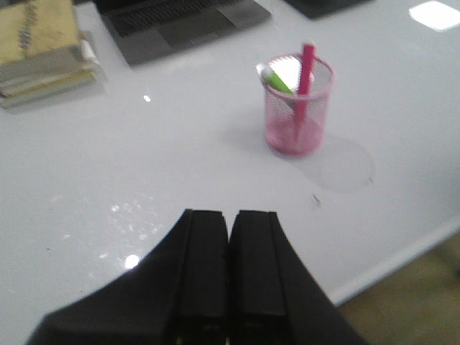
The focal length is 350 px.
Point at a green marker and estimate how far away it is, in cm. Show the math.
Pixel: (269, 75)
Edges: (260, 66), (283, 92)
Apparent span = √((283 − 260)² + (92 − 66)²) = 35 px
Actual span ≈ 4.2 cm
Distance from the camera = focal length × actual span ÷ apparent span = 350 × 4.2 ÷ 35 = 42.0 cm
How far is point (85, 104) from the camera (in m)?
0.570
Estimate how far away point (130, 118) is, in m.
0.541
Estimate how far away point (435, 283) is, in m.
1.079
